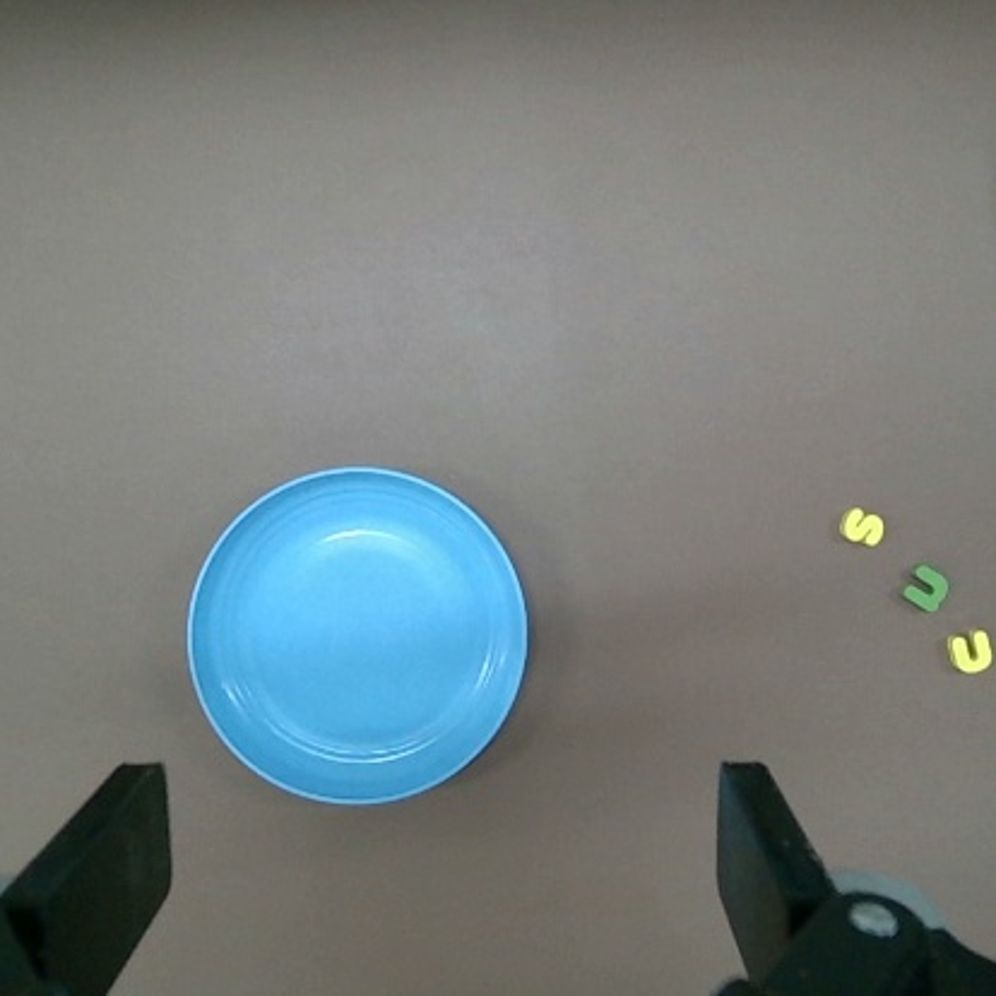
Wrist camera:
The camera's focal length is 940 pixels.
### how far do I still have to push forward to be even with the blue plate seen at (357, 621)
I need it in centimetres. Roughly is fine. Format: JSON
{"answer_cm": 39}

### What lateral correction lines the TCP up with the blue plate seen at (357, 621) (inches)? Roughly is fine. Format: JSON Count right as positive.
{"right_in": -3}

